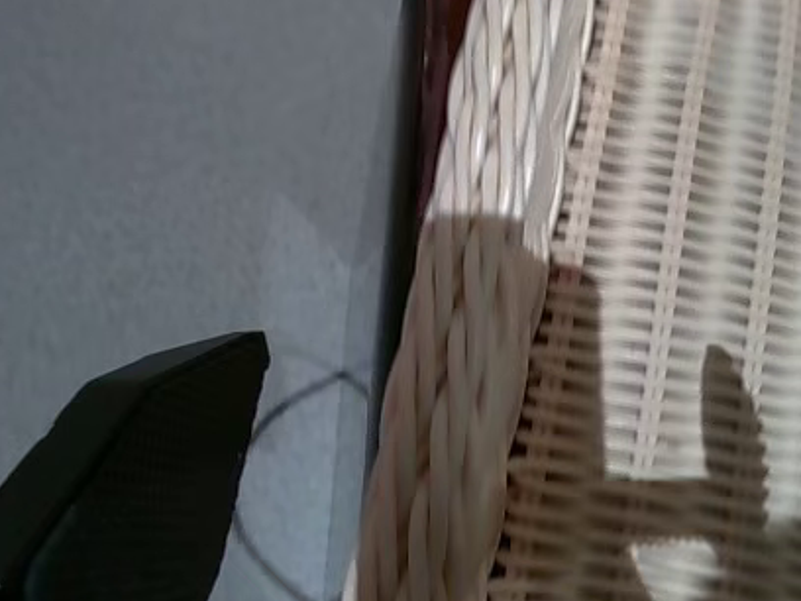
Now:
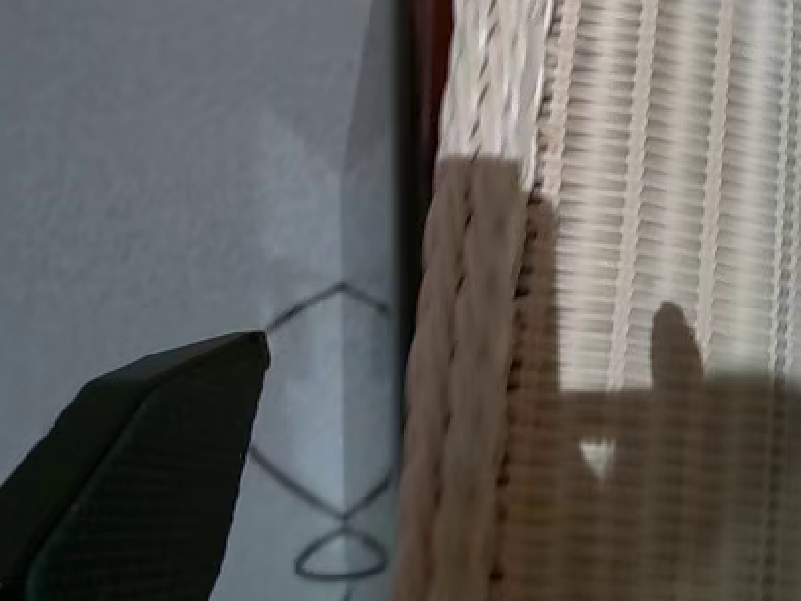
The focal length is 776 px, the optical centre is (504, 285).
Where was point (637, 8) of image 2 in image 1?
[674, 120]
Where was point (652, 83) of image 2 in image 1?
[689, 205]
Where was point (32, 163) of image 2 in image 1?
[34, 233]
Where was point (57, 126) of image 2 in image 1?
[65, 197]
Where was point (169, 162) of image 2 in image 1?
[175, 240]
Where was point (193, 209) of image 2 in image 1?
[194, 291]
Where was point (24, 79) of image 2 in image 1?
[38, 147]
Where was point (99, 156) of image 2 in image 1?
[103, 230]
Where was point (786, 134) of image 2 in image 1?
out of view
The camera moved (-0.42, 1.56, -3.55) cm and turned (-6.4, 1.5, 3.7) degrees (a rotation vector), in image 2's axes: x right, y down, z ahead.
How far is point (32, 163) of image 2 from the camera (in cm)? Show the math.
Same point in image 1: (34, 233)
Lens distortion: small
Corrected for the turn = (34, 233) rotated by (6.4, -1.5, -3.7) degrees = (-5, 176)
Disparity in x = -5 - 32 = -37 px
Pixels from centre = -5 - 504 = -509 px
Depth = (focal length · move right - pixels from centre · move ahead) / disparity = (776 · (-0.42) - (-509) · (-3.55)) / (-37) = (-325.92 - 1806.95) / (-37) = -2132.87 / (-37) = 57.6 cm
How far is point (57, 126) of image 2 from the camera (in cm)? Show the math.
Same point in image 1: (65, 197)
Lens distortion: small
Corrected for the turn = (65, 197) rotated by (6.4, -1.5, -3.7) degrees = (22, 136)
Disparity in x = 22 - 57 = -35 px
Pixels from centre = 22 - 504 = -482 px
Depth = (focal length · move right - pixels from centre · move ahead) / disparity = (776 · (-0.42) - (-482) · (-3.55)) / (-35) = (-325.92 - 1711.1) / (-35) = -2037.02 / (-35) = 58.2 cm
